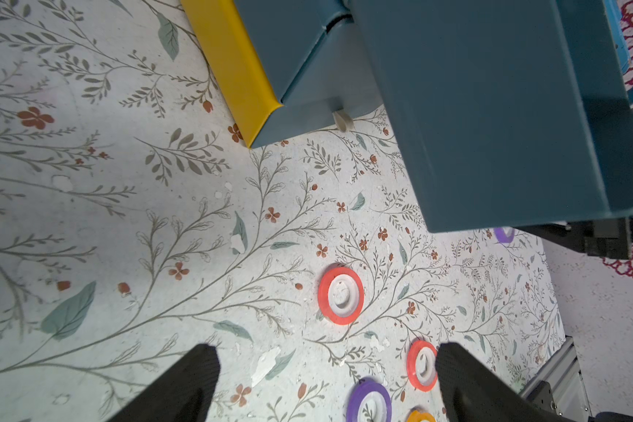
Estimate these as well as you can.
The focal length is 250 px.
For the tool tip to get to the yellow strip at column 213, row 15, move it 8.9 centimetres to the left, 13.1 centimetres up and 16.3 centimetres forward.
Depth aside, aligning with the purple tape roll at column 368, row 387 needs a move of 3.7 centimetres to the right and 17.5 centimetres down.
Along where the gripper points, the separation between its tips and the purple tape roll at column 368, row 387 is 9.0 centimetres.
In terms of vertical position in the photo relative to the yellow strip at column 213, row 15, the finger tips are further down.
